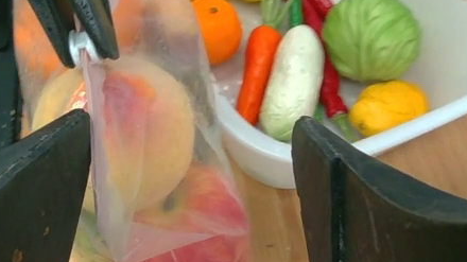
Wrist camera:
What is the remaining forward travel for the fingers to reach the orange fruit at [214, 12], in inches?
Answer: 11.0
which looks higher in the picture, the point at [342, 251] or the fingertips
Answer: the fingertips
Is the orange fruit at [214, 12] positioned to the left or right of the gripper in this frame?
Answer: right
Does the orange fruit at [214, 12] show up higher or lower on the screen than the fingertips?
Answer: higher
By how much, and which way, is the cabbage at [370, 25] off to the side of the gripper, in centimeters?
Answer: right: 16.7
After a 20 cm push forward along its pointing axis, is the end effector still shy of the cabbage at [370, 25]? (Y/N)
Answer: Y
